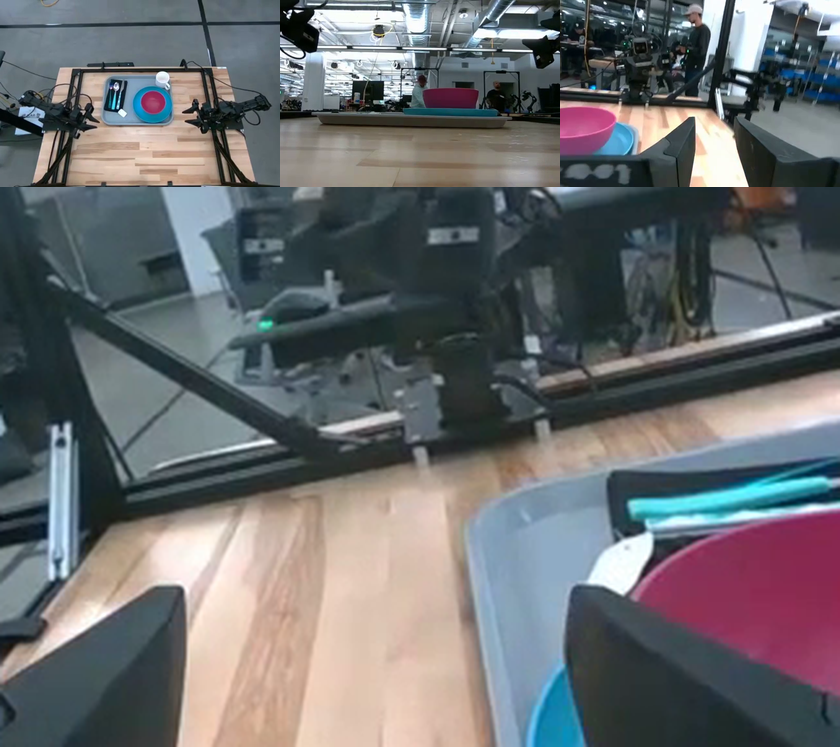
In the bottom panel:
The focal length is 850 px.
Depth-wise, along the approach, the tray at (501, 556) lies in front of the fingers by 38.2 cm.
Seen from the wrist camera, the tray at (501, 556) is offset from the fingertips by 11.6 cm to the right.
